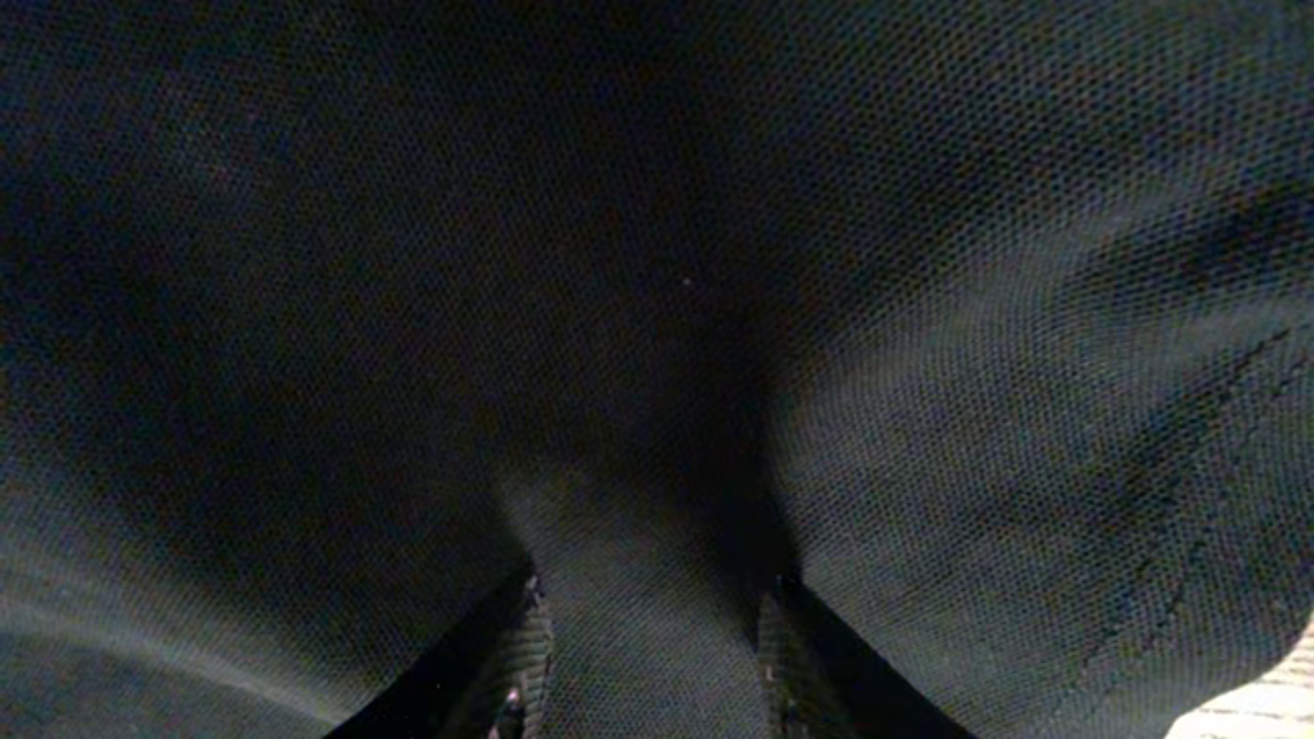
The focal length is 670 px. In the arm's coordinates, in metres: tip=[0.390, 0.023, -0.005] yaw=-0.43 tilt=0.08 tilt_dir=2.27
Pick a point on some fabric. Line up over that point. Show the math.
Fabric: at (660, 300)
Where the gripper would land: (650, 601)
Gap right in the image ≈ 0.002 m
Gap up in the image ≈ 0.045 m
Image right, in the arm's axes = (cos(yaw), sin(yaw)) = (cos(-0.43), sin(-0.43)) = (0.909, -0.417)
Image up, in the arm's axes = (-sin(yaw), cos(yaw)) = (0.417, 0.909)
Move = gap right × image right + gap up × image up = 0.002 × (0.909, -0.417) + 0.045 × (0.417, 0.909) = (0.021, 0.040) m
Target = tip + move = (0.390, 0.023) + (0.021, 0.040) = (0.411, 0.063) m
Distance to move = √(0.021² + 0.040²) = 0.045 m
Lined up before the move (within 0.02 m)? 0.045 ≥ 0.02, so no
